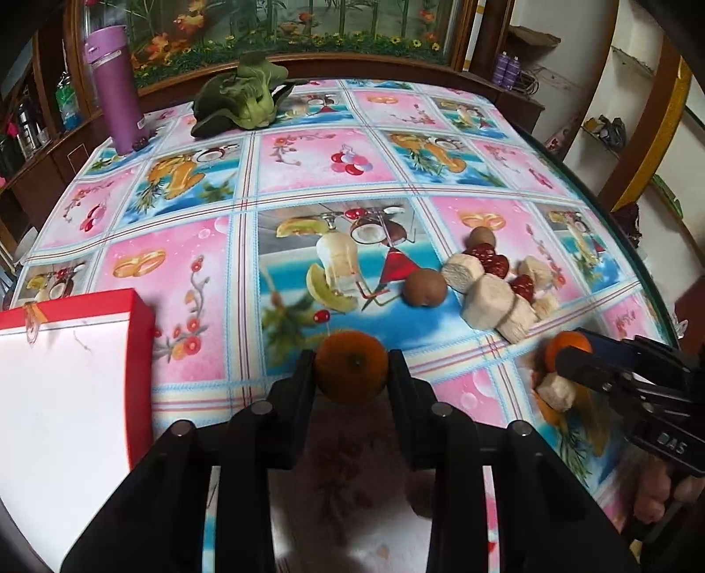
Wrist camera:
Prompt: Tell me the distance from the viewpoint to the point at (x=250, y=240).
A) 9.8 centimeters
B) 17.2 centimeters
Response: B)

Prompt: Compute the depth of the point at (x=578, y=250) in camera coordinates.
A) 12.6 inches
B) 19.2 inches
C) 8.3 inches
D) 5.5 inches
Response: C)

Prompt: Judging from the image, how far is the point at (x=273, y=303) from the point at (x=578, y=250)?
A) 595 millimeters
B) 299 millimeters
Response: B)

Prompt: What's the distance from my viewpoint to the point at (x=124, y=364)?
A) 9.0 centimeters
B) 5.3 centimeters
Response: A)

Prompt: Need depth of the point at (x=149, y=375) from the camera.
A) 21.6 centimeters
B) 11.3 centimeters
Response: B)

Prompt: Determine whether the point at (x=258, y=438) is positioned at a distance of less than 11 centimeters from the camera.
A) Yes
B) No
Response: A)

